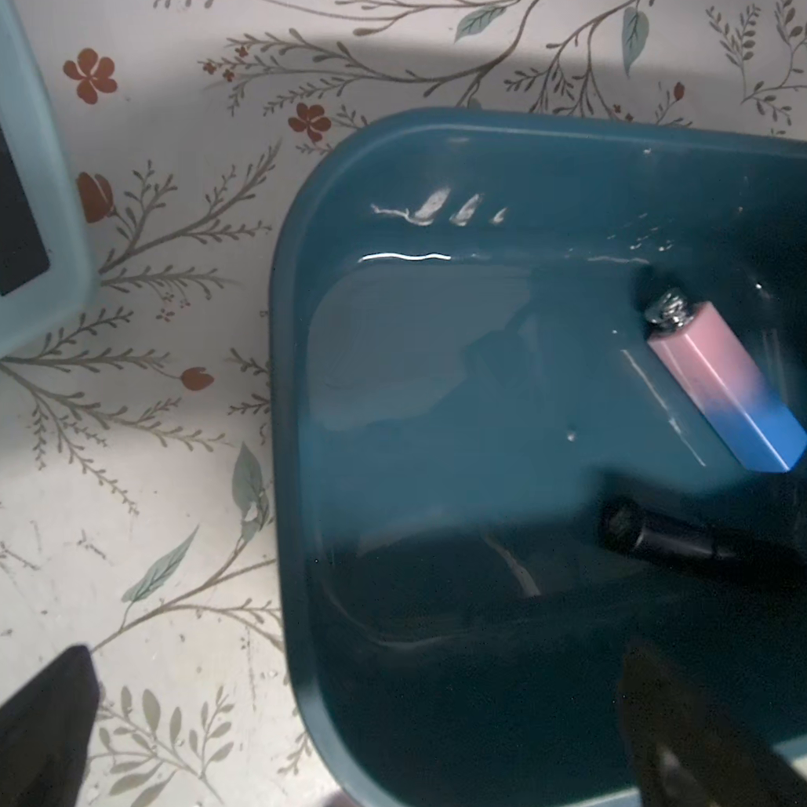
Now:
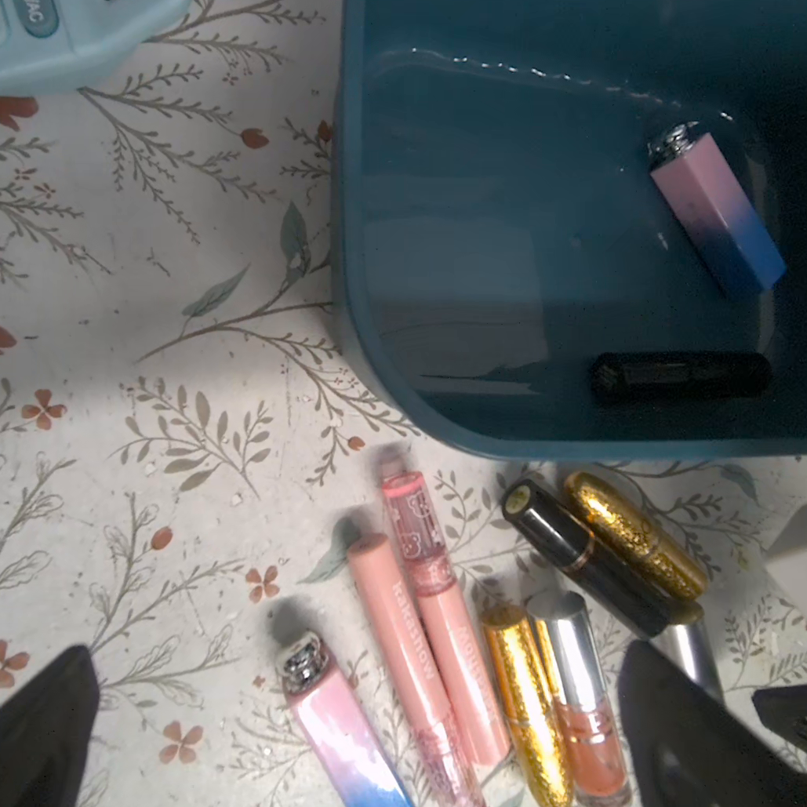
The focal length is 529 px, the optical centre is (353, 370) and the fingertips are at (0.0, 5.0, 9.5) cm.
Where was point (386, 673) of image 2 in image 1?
out of view
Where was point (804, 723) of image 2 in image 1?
out of view
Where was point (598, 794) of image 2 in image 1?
out of view
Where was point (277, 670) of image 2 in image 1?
out of view
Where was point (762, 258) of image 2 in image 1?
[780, 435]
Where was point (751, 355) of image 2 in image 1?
[780, 546]
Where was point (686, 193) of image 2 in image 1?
[690, 368]
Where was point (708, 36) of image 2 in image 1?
[698, 203]
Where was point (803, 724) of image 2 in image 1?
out of view
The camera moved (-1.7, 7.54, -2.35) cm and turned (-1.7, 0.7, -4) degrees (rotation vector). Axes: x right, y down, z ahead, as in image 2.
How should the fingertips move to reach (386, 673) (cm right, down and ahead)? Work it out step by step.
Same point in image 1: out of view, so can't triangulate
Depth by eye ≈ 20.0 cm
Right of the camera ≈ 1.3 cm
Down from the camera ≈ 10.7 cm
From the fingertips = (right, down, depth) − fingertips = (1.3, 10.7, 20.0) − (0.0, 5.0, 9.5) = (1.3, 5.7, 10.5) cm
Would the fingertips close on that exact spot? no
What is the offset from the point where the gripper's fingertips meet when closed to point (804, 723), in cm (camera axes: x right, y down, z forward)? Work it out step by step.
Same point in image 1: out of view, so can't triangulate
Depth by eye ≈ 20.2 cm
Right of the camera ≈ 17.3 cm
Down from the camera ≈ 12.7 cm
From the fingertips = (right, down, depth) − fingertips = (17.3, 12.7, 20.2) − (0.0, 5.0, 9.5) = (17.3, 7.7, 10.7) cm
Would the fingertips close on that exact spot? no
